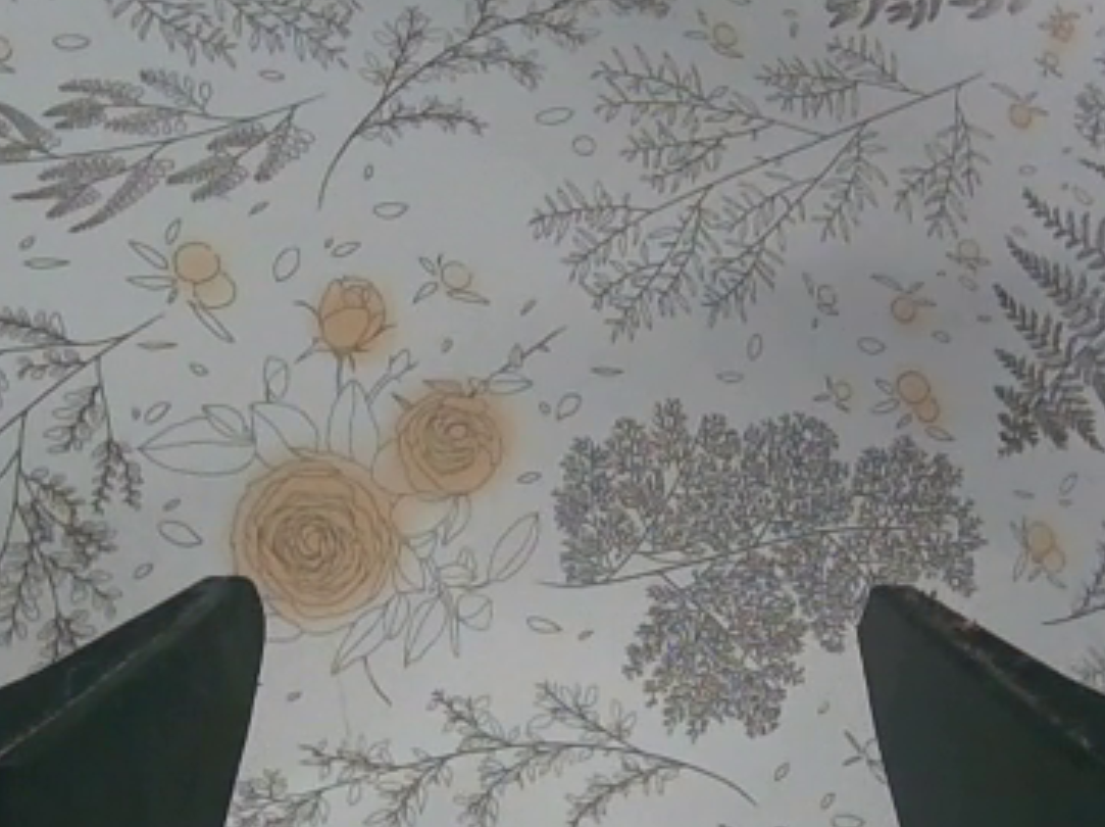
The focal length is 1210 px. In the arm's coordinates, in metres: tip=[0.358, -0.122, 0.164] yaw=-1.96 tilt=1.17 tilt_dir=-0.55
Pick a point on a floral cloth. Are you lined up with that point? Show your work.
Floral cloth: pixel (127, 215)
Where the gripper would land if lowered straight down: (342, 689)
Offset right in the image ~ -0.058 m
Offset up in the image ~ 0.108 m
Image right, in the arm's axes = (cos(yaw), sin(yaw)) = (cos(-1.96), sin(-1.96)) = (-0.379, -0.925)
Image up, in the arm's axes = (-sin(yaw), cos(yaw)) = (0.925, -0.379)
Move = offset right * image right + offset up * image up = -0.058 * (-0.379, -0.925) + 0.108 * (0.925, -0.379) = (0.122, 0.013) m
Goal = tip + move = (0.358, -0.122) + (0.122, 0.013) = (0.480, -0.109) m
Length of the move = sqrt(0.122**2 + 0.013**2) = 0.123 m
Lined up (within 0.02 m)? 0.123 >= 0.02, so no
